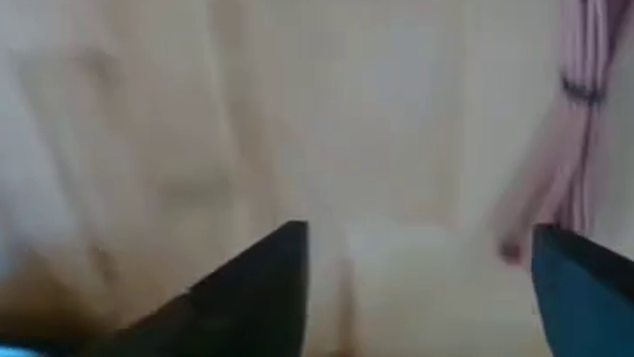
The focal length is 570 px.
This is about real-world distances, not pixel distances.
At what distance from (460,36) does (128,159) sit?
146 millimetres

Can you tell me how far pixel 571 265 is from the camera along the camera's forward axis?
82mm

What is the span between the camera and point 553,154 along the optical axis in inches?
8.18

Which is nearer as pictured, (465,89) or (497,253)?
(465,89)

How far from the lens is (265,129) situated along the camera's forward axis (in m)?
0.227

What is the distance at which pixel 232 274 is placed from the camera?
0.082 metres

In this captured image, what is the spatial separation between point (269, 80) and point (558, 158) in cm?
11.2

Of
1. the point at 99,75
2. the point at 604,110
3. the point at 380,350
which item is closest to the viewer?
the point at 604,110

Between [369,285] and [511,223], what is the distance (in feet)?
0.233

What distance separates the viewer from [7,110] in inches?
9.67

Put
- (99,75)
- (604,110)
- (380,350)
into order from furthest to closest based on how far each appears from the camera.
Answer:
(380,350), (99,75), (604,110)

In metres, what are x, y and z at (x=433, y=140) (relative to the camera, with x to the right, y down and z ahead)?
(0.045, -0.015, 0.215)

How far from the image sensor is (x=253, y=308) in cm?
7.4

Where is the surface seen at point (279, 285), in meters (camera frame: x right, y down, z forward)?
(-0.005, 0.016, 0.086)

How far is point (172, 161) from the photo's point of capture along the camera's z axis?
0.801 ft

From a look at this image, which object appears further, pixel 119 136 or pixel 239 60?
pixel 119 136

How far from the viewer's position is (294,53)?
0.678 feet

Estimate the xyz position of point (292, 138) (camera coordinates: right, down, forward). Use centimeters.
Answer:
(-0.9, -1.6, 22.7)

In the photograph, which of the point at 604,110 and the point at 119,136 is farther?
the point at 119,136

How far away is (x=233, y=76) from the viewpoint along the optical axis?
217 millimetres

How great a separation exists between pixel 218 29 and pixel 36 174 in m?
0.116

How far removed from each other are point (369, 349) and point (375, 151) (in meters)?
0.114

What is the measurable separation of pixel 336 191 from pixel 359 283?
0.051 metres
